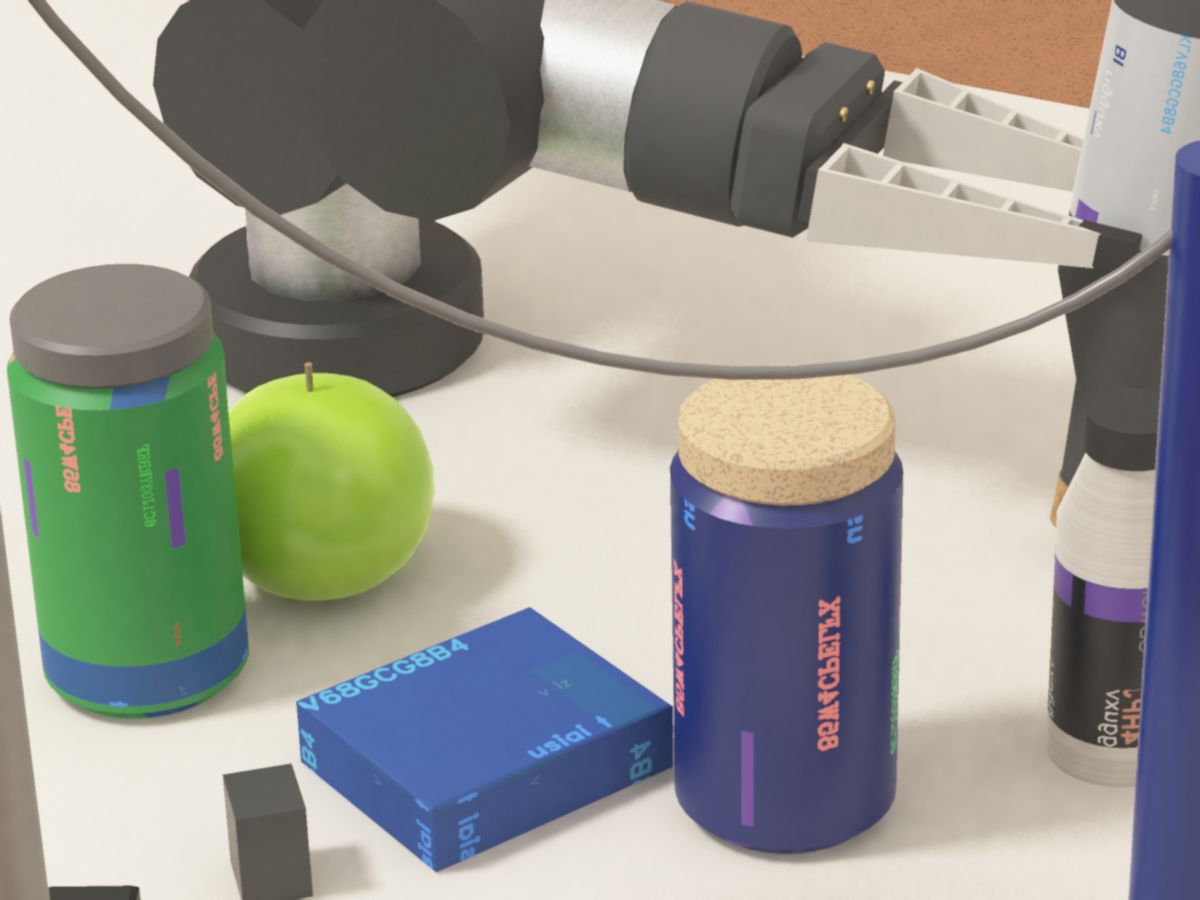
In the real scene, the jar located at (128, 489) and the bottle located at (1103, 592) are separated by thirty-one centimetres, point to point.
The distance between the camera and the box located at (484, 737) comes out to one hundred seven centimetres.
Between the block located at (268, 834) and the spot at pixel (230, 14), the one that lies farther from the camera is the spot at pixel (230, 14).
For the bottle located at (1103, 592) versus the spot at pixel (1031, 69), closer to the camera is the bottle located at (1103, 592).
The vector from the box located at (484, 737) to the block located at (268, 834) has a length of eight centimetres.
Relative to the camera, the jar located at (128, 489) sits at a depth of one hundred eight centimetres.
